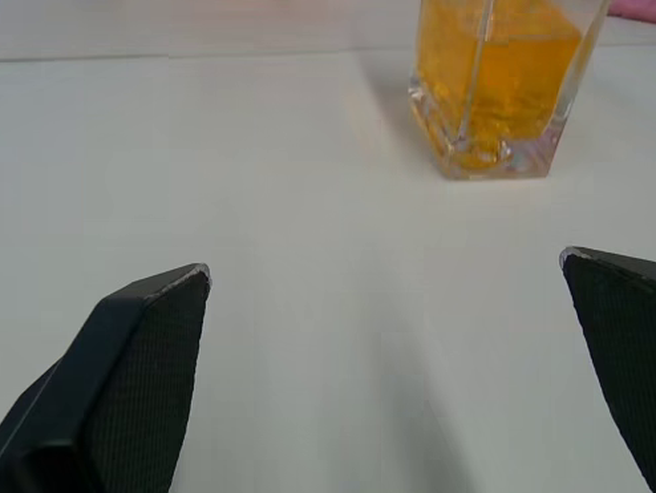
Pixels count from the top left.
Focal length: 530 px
Is the separation between the spot at pixel column 438, row 45 and the camera under 380 mm?
yes
What's the distance from my viewpoint to the spot at pixel column 616, row 421, in mm? Just the number.
84
what is distance of the spot at pixel column 385, row 196 to the camera
[mm] Just the number.
248
Could you figure out which of the spot at pixel column 153, row 456 and the spot at pixel column 369, row 304 is farther away?
spot at pixel column 369, row 304
